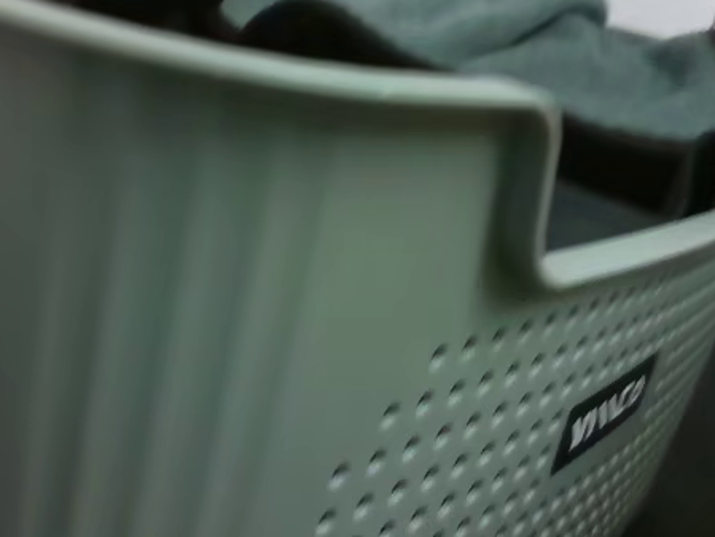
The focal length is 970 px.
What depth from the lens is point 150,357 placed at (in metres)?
0.139

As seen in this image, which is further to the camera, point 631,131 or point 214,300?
point 631,131

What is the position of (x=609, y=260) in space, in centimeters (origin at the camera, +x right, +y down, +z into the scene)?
(5.3, -0.2, 20.9)

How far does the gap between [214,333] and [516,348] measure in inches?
3.21

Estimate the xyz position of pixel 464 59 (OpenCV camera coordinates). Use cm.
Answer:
(3.6, -7.2, 33.4)

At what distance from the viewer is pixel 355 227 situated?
14.3cm

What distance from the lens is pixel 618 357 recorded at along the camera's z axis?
9.94 inches

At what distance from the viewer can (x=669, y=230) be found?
0.804 feet

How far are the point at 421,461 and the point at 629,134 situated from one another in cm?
16.0

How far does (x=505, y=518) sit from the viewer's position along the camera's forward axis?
0.236 metres

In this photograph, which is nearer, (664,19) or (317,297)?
(317,297)

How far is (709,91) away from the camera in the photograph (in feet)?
1.183

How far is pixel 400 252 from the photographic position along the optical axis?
154 millimetres

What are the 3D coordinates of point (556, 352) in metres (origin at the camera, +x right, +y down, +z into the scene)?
(0.044, 0.019, 0.219)

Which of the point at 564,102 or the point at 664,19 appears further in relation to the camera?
the point at 664,19

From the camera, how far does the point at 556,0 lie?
14.67 inches

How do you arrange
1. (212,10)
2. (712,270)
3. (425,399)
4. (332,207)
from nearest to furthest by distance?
(332,207) → (425,399) → (712,270) → (212,10)

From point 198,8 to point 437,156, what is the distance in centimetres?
26.0

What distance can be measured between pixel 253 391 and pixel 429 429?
5.2 centimetres

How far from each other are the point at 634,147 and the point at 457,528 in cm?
14.4

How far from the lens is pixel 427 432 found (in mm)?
188

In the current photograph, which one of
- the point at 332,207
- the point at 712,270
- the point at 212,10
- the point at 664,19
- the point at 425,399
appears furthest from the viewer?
the point at 664,19

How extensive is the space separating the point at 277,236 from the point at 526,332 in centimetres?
8.2
